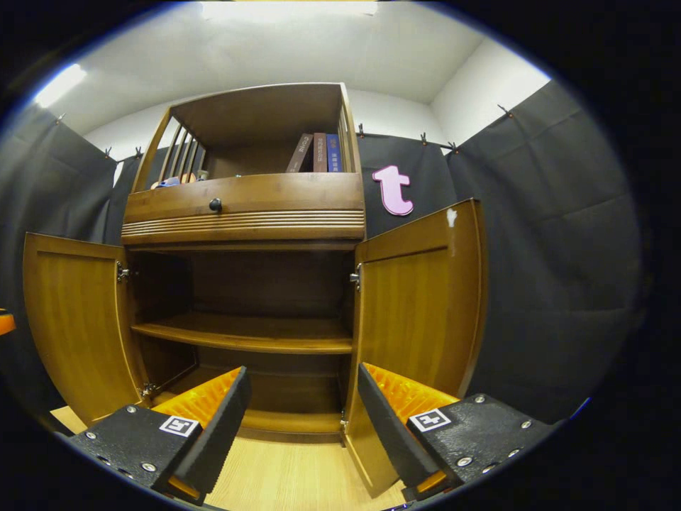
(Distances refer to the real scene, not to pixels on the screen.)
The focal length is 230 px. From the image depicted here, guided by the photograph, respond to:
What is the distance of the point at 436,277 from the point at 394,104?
2860mm

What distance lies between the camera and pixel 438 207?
1.127 metres

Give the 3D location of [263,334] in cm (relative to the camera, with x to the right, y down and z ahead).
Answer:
(-18.0, 21.9, 49.4)

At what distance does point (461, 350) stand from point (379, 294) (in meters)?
0.191

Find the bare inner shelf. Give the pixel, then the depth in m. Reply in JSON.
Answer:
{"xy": [248, 333], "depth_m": 0.485}

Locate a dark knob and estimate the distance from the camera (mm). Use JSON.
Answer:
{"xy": [214, 205], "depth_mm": 385}

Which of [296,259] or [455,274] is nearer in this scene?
[455,274]

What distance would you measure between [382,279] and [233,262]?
64.0 centimetres

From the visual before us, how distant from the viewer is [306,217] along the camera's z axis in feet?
1.389

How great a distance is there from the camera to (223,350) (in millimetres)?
747

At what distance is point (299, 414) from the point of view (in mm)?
484

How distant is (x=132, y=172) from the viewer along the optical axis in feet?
2.435

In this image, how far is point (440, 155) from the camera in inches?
48.31

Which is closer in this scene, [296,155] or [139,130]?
[296,155]

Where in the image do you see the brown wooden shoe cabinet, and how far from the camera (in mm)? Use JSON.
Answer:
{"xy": [245, 206], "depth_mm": 414}

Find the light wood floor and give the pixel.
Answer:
[284,475]

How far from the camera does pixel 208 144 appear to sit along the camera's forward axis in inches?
30.29

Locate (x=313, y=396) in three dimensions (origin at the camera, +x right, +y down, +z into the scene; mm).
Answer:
(-67, 524, 609)

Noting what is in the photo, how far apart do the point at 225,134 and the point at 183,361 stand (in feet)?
3.420

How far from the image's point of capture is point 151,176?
87.9cm

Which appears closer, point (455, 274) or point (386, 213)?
point (455, 274)
